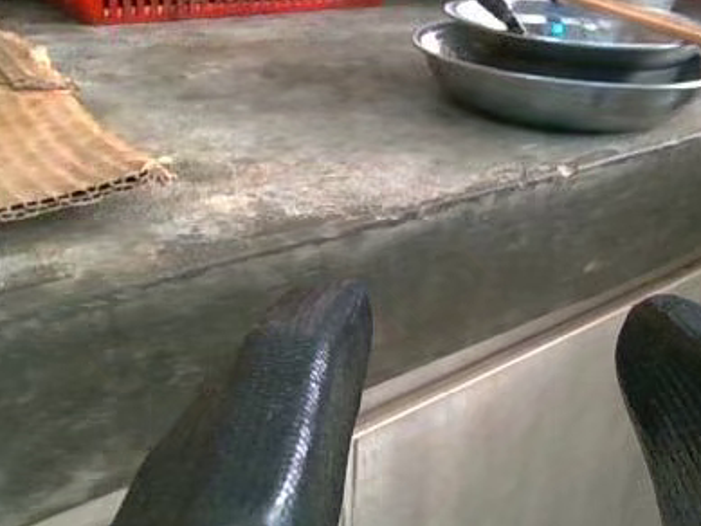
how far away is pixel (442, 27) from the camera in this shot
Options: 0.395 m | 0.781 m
0.395 m
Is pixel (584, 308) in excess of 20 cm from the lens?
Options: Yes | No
Yes
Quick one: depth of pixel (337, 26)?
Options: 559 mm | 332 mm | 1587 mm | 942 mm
559 mm
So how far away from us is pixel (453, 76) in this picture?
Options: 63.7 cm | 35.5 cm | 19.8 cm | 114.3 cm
35.5 cm
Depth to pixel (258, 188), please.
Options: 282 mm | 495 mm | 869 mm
282 mm
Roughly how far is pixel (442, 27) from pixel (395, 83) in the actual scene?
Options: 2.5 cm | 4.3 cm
4.3 cm
